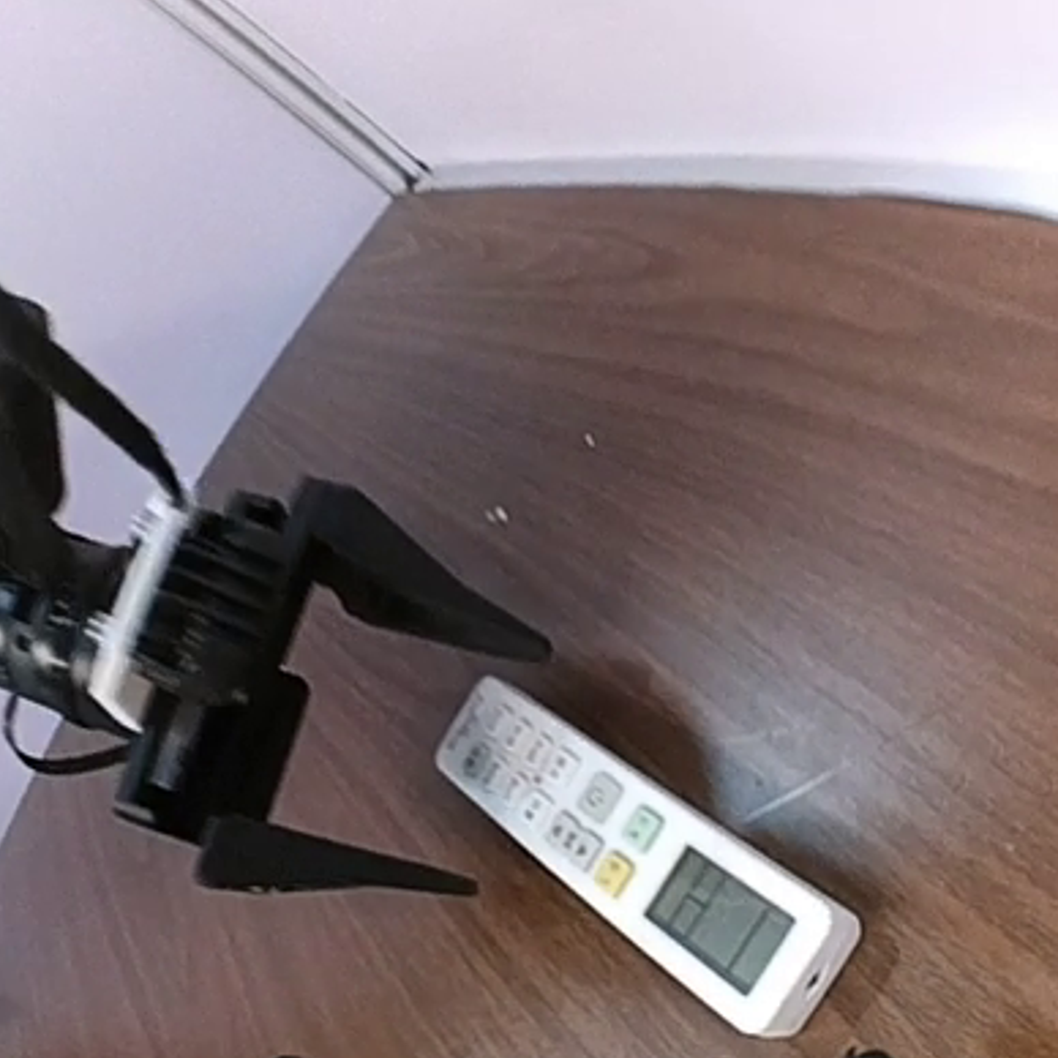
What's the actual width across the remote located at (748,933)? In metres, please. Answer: 0.036 metres
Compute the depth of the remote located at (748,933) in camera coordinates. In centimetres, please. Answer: 20.1 centimetres
